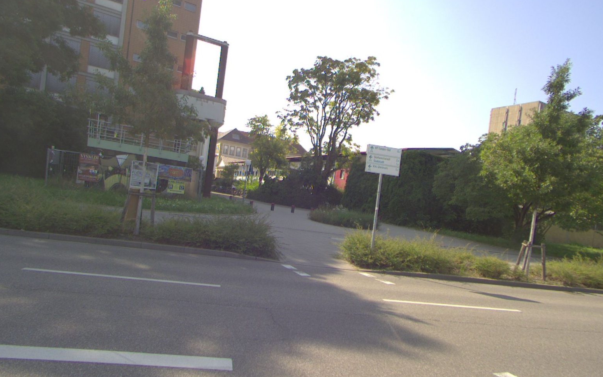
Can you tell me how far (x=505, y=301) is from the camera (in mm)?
8502

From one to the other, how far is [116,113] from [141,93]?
92cm

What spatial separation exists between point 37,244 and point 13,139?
65.4 ft

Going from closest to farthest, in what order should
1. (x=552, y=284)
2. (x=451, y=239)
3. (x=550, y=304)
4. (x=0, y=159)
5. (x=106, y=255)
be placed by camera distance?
(x=106, y=255) → (x=550, y=304) → (x=552, y=284) → (x=451, y=239) → (x=0, y=159)

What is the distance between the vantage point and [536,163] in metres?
12.1

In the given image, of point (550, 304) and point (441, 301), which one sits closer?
point (441, 301)

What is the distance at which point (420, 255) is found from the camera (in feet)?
36.1

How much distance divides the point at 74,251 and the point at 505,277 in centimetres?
1181

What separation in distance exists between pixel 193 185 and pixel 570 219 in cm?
1906

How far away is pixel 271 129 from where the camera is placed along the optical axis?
5022 cm

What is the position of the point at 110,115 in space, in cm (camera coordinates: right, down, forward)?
(-467, -170, 937)

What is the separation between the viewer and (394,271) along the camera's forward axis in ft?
34.3

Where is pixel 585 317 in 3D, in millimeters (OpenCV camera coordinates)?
(5779, 2543, 7856)

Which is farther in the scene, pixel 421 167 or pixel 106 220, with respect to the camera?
pixel 421 167

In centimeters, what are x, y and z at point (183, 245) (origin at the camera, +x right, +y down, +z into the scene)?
(-300, 141, 965)

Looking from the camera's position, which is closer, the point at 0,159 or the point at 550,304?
the point at 550,304

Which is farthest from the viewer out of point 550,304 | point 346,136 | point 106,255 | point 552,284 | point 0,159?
point 346,136

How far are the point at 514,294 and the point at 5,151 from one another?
2701 cm

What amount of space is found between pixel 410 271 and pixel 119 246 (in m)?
7.56

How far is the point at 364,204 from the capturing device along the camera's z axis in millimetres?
35079

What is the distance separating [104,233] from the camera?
898 cm

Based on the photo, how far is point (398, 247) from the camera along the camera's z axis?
37.0 ft

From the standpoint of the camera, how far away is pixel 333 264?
34.2 feet
